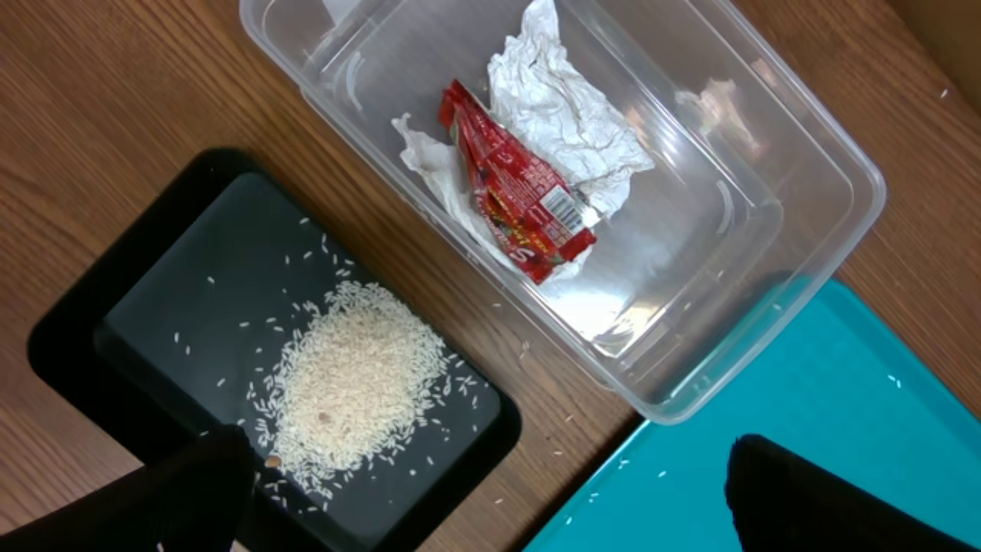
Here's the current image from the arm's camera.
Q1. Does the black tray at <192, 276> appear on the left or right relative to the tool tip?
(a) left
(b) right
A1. a

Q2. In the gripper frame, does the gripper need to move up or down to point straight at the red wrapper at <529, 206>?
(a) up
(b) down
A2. b

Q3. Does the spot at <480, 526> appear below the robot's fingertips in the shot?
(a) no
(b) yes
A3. b

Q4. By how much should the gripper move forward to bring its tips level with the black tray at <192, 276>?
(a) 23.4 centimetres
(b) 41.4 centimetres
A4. a

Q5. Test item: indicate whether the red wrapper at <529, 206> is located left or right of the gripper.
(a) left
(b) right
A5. b

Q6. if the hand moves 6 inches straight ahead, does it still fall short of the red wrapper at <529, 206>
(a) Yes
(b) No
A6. a

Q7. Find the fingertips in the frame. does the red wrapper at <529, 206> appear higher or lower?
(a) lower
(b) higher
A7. b

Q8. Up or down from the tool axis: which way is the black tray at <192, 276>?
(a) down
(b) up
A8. a

